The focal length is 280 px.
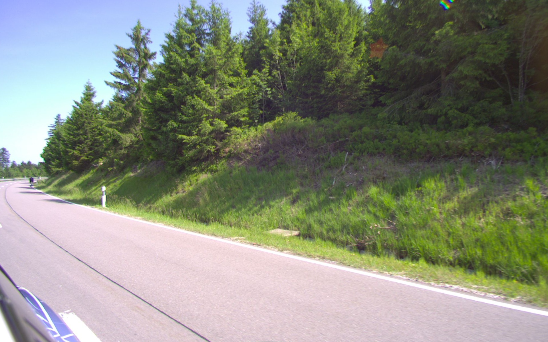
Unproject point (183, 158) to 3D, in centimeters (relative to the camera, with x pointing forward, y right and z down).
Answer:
(1462, -441, -59)

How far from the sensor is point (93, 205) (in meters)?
15.8

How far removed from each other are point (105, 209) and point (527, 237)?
1599cm

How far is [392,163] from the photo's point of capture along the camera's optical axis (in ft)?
29.1

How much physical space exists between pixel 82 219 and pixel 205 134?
6.87 metres

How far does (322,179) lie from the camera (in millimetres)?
9757

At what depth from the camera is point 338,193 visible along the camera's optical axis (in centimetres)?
874

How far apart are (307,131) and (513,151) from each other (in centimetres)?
682

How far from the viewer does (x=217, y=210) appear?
36.5 ft

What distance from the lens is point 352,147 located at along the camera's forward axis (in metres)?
10.1

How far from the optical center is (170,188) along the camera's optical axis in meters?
15.2

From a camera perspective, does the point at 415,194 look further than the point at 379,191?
No

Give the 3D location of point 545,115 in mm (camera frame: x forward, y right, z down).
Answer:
(8420, 8166, -1579)

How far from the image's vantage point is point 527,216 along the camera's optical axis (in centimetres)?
570

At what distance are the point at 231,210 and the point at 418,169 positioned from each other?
20.9ft

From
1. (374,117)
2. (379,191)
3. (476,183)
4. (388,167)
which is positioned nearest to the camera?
(476,183)

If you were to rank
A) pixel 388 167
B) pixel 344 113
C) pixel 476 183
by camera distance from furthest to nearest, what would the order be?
pixel 344 113 → pixel 388 167 → pixel 476 183

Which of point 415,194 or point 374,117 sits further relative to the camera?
point 374,117

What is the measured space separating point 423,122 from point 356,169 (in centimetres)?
345

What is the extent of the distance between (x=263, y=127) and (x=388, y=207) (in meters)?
9.11

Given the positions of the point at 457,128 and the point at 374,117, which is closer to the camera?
the point at 457,128

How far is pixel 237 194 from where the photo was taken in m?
11.5

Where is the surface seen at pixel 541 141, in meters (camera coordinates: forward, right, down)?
(7.04, 6.71, -0.68)
